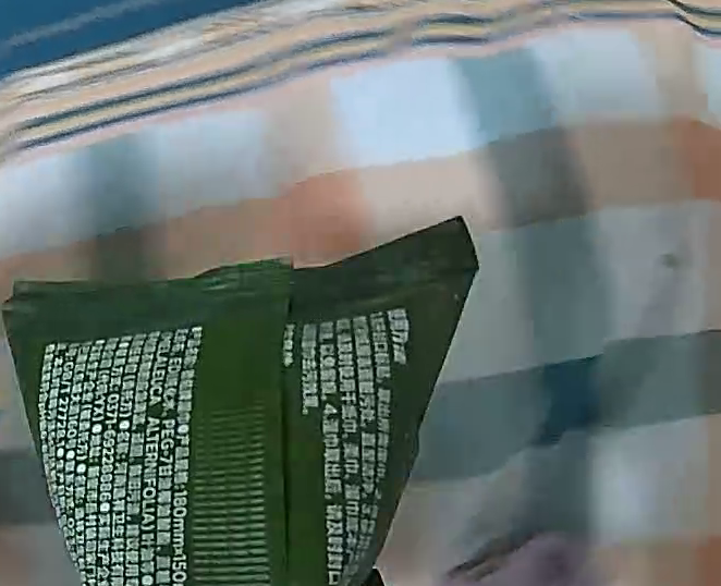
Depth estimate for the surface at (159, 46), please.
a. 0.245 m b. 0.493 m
a.
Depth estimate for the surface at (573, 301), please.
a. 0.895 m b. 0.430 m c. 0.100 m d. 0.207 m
d.
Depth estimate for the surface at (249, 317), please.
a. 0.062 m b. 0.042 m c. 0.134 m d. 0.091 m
d.
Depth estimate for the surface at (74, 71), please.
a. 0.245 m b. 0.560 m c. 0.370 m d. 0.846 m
a.
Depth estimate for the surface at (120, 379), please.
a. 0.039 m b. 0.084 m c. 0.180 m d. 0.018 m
b.
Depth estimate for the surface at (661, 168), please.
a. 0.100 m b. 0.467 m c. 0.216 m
c.
